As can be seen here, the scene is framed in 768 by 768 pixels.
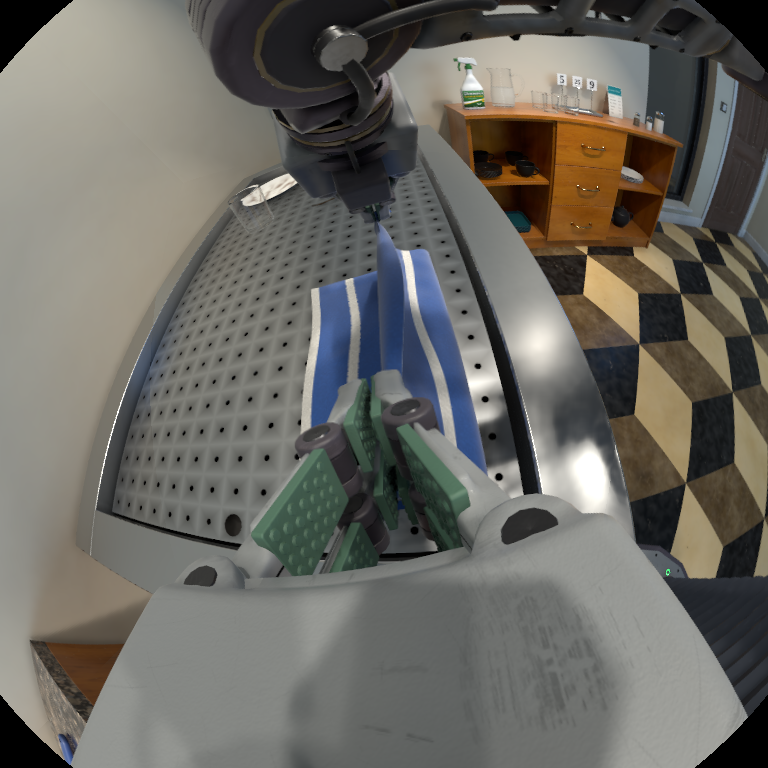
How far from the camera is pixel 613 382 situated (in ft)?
3.207

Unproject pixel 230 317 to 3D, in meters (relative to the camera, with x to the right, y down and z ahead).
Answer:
(-0.240, -0.104, 0.415)

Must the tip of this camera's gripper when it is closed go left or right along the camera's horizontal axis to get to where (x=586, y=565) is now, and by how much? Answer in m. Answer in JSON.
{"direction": "right", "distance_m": 0.022}

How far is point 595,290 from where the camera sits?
1.217 metres

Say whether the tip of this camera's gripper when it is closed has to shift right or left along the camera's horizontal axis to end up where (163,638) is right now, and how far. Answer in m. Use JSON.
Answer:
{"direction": "left", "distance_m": 0.034}

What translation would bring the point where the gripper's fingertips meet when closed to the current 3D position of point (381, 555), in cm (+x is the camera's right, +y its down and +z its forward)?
(-0.3, 12.4, 10.1)

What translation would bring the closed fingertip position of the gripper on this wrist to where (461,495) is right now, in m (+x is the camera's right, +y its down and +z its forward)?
(0.013, -0.005, -0.079)

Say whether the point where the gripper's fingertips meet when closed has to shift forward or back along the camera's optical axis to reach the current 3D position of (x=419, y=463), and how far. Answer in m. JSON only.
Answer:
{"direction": "back", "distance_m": 0.065}

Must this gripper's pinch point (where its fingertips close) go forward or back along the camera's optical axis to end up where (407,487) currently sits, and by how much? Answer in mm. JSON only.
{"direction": "back", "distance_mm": 27}

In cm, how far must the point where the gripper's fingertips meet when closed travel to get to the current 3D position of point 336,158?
15.8

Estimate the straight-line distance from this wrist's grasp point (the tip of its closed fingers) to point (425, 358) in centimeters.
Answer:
13.8

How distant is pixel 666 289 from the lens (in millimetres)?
1109

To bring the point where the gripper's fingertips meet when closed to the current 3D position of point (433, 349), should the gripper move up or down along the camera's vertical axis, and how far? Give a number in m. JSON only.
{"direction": "up", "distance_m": 0.055}

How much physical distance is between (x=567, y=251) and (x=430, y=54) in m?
1.335

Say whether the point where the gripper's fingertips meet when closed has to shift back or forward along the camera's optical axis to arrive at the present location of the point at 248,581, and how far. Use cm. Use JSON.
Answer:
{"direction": "back", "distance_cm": 8.5}

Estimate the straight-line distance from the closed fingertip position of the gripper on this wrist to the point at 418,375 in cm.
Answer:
11.4

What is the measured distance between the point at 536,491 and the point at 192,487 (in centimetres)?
37.2

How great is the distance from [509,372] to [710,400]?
1509 millimetres

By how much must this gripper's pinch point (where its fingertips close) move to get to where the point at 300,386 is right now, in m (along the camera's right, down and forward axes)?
(-0.091, -0.022, 0.186)

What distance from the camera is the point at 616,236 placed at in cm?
127.0
